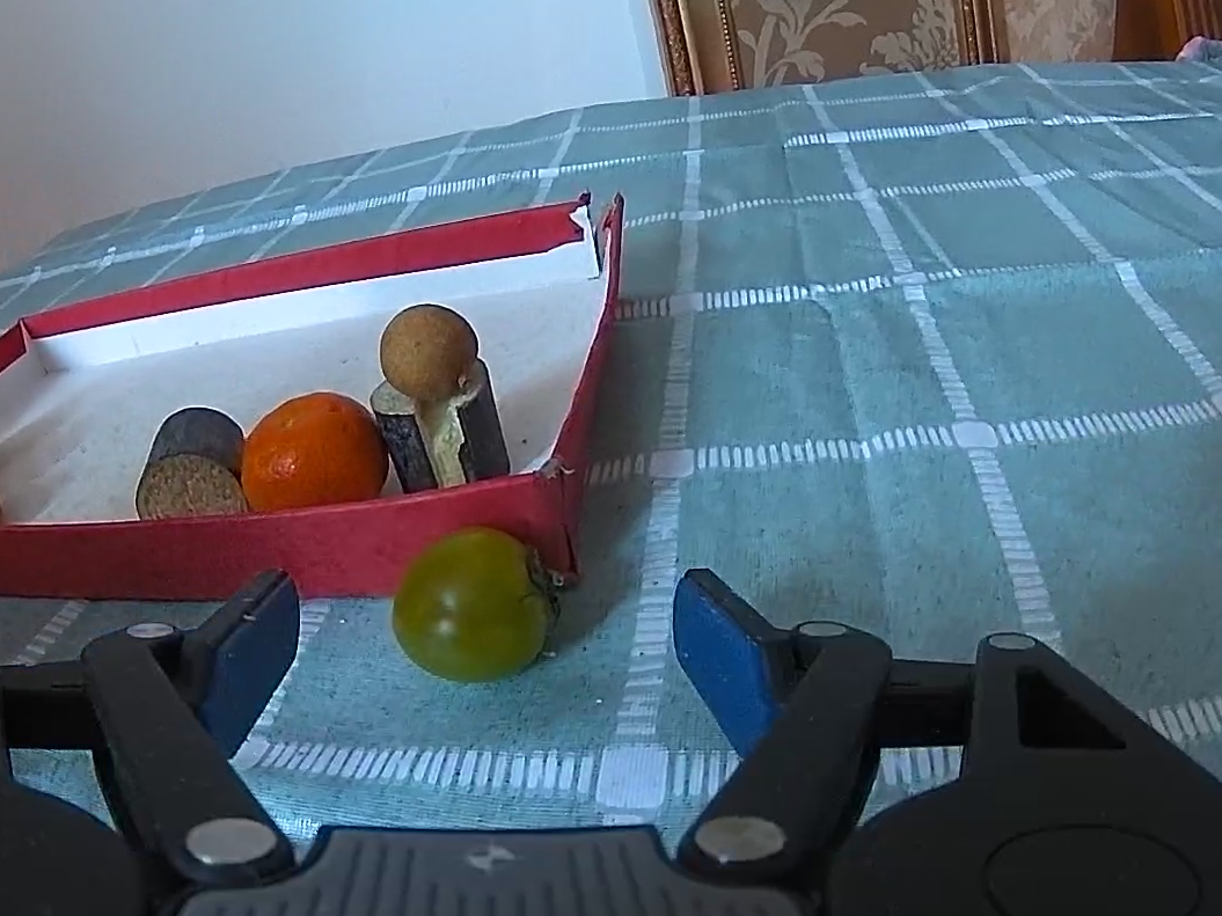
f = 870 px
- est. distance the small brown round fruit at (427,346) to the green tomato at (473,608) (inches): 3
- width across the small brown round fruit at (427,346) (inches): 1
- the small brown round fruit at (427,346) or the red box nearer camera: small brown round fruit
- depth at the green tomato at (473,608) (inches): 7
